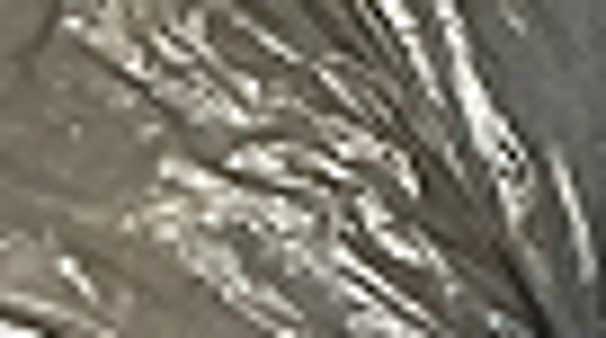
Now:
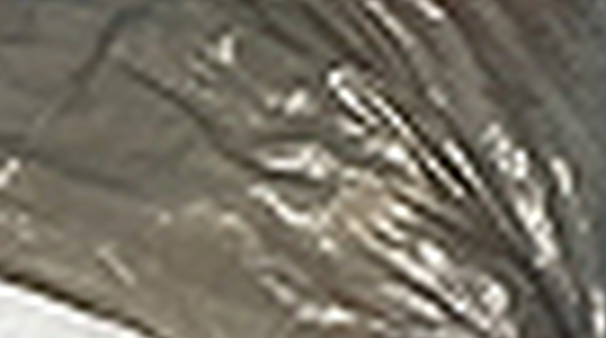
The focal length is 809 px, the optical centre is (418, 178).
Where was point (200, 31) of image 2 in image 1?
[165, 1]
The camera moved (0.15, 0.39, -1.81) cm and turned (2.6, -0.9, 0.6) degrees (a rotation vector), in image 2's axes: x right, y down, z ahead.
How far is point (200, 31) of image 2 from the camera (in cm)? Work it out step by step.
Match in image 1: (165, 1)
Lens distortion: small
Corrected for the turn = (165, 1) rotated by (-2.6, 0.9, -0.6) degrees = (179, 42)
Shift in x = 179 − 200 = -21 px
Pixels from centre = 179 − 418 = -239 px
Depth = (focal length × move right − pixels from centre × move ahead) ÷ shift = (809 × 0.15 − (-239) × (-1.81)) ÷ (-21) = (121.35 − 432.59) ÷ (-21) = -311.24 ÷ (-21) = 14.8 cm
